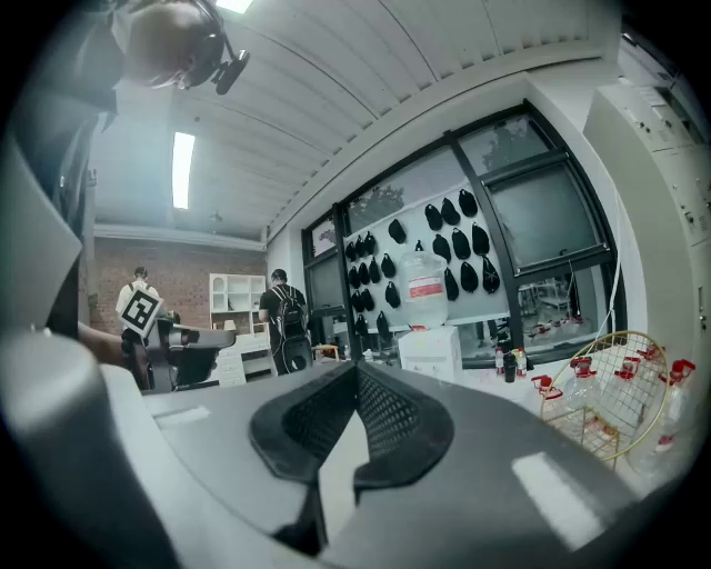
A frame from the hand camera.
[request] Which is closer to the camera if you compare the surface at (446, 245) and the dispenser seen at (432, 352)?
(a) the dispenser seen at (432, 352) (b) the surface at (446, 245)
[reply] a
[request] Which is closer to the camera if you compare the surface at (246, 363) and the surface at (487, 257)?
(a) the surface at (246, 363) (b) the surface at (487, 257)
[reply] b
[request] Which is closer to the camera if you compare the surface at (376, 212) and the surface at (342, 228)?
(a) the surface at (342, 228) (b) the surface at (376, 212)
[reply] b
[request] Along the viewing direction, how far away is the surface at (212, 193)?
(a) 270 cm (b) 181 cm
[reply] b
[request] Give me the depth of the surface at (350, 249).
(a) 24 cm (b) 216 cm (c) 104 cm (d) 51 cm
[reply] b
